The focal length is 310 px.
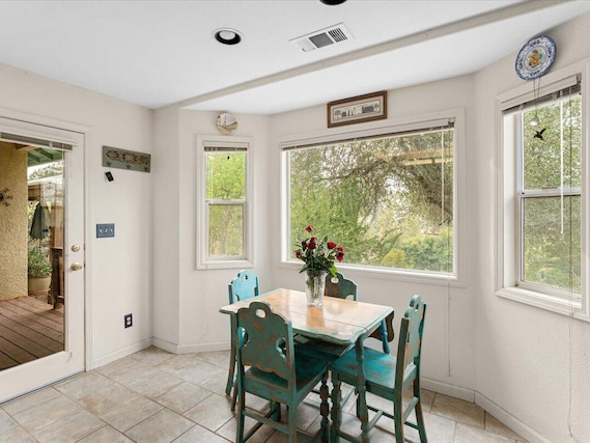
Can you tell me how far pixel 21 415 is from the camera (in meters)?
2.18

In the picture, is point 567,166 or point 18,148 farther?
point 18,148

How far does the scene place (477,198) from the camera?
2.48 m

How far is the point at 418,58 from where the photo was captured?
7.27ft

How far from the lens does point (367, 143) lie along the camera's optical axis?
9.98 feet

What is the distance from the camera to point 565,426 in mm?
1866

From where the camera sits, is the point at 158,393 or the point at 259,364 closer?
the point at 259,364

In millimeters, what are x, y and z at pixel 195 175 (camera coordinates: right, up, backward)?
(-1055, 481, -3252)

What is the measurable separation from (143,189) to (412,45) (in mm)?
2834

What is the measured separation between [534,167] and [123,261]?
3617 millimetres

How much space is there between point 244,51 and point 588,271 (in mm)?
2488

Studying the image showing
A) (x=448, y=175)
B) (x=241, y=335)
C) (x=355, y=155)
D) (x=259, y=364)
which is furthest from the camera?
(x=355, y=155)

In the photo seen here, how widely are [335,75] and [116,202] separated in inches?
94.7

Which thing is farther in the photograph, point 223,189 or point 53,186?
point 223,189

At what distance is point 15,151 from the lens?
2.41 metres

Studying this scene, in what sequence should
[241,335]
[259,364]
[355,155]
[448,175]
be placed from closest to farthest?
[259,364]
[241,335]
[448,175]
[355,155]

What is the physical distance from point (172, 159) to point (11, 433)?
248cm

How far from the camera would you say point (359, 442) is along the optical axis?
1827mm

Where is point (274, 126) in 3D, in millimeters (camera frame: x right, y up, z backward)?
(-235, 1051, -3428)

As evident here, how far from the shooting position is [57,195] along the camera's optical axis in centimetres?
267

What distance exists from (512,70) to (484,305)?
5.49 feet

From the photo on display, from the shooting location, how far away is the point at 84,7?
1704mm

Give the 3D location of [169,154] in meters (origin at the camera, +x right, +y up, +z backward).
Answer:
(-1.34, 0.72, -3.28)
